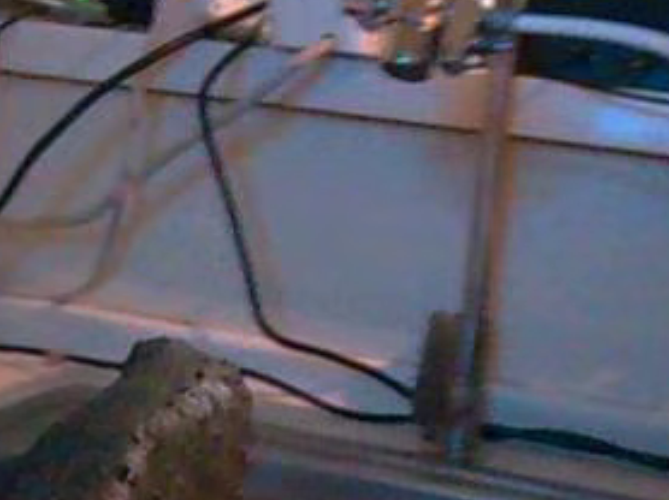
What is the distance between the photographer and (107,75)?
2.205 feet

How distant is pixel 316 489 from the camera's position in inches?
22.18

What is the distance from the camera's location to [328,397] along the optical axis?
64.3 cm

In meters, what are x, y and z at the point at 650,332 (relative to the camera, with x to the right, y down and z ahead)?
(0.197, 0.051, 0.583)

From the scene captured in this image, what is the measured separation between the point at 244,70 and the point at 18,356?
26.3 cm

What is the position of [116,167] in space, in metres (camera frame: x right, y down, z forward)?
(-0.147, -0.056, 0.680)

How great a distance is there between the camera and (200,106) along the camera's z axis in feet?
2.08

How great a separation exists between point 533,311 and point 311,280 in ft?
0.48

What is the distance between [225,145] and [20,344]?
22.2cm

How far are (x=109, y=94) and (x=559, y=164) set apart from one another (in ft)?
1.00

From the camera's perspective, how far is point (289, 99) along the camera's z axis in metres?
0.62

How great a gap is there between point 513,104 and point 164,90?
23.4cm

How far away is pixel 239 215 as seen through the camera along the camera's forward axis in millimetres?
658

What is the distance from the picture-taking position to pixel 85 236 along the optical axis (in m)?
0.70

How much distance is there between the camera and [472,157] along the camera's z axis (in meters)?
0.60

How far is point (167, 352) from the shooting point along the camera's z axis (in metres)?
0.10

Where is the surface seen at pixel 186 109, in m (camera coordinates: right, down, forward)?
(-0.096, -0.092, 0.654)

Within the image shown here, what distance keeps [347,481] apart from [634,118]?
0.886 feet
